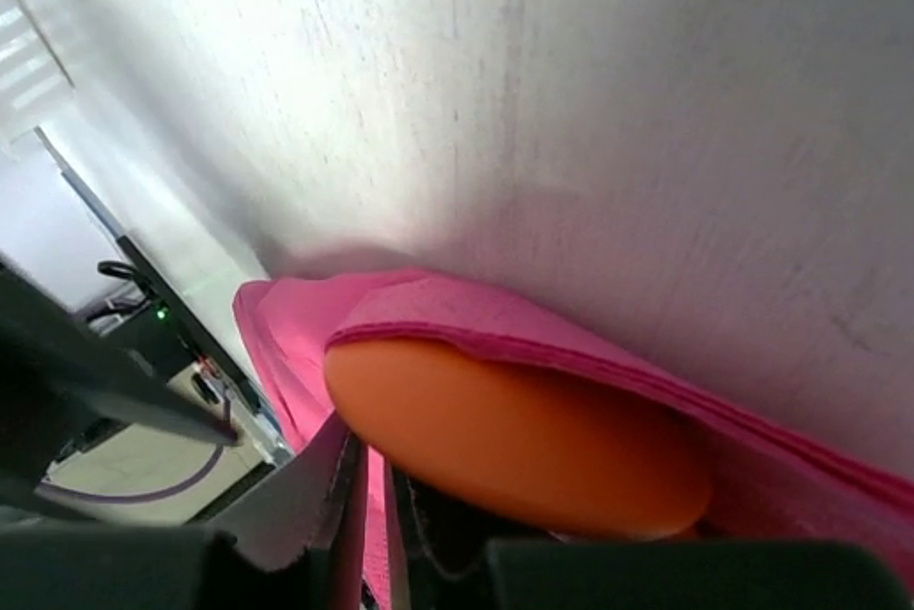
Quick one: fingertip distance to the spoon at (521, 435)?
I estimate 7.0 centimeters.

